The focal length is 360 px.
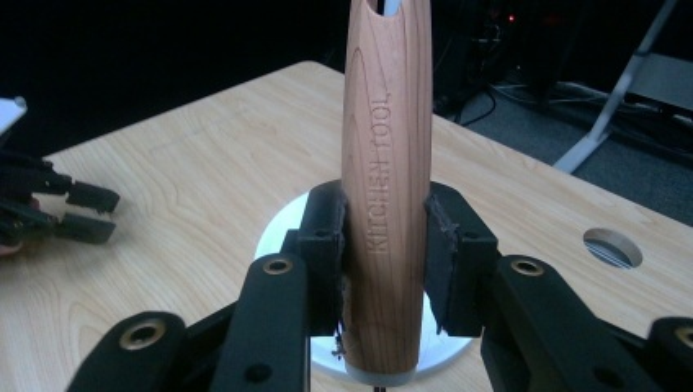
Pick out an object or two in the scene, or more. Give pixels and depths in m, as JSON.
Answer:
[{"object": "wooden handle", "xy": [386, 164], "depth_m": 0.088}]

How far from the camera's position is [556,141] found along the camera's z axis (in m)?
1.480

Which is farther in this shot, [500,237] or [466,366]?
[500,237]

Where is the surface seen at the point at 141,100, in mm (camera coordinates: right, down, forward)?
(-666, -310, 1150)

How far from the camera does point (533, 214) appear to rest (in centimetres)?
37.3

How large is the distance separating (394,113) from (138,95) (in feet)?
4.217

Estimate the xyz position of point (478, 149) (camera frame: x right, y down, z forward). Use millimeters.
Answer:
(171, -60, 460)

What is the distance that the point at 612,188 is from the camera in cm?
125.7

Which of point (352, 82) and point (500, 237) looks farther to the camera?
point (500, 237)

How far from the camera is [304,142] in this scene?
472mm

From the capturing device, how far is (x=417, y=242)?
0.092 meters

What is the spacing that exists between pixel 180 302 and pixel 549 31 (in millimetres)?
1856

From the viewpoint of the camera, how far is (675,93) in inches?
48.24

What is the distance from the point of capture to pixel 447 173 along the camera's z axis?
1.387 feet

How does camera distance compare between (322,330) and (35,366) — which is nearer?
(322,330)

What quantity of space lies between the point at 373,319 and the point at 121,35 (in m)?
1.243

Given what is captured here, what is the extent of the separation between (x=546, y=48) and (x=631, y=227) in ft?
5.157

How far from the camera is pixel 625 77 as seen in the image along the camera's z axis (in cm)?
126.4
